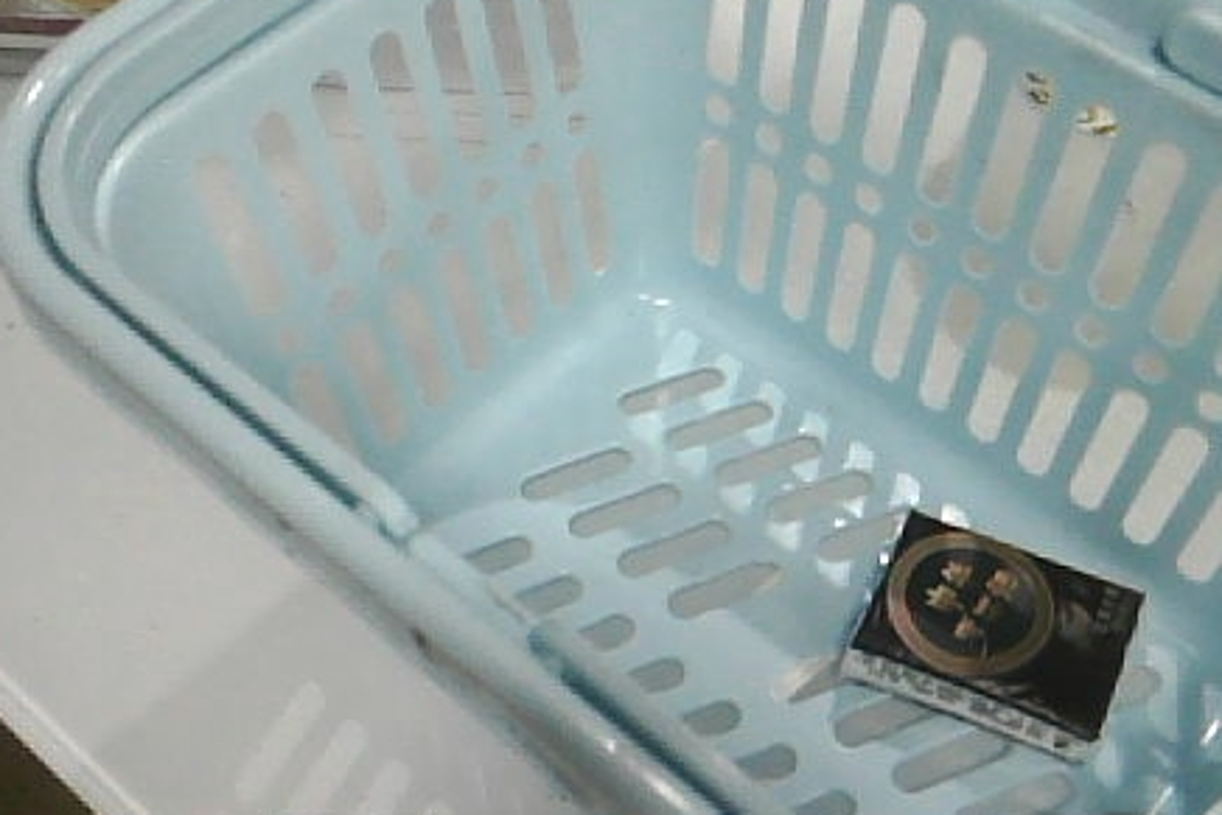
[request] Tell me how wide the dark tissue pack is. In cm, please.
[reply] 7.1 cm
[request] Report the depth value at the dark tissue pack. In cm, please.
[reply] 39.7 cm
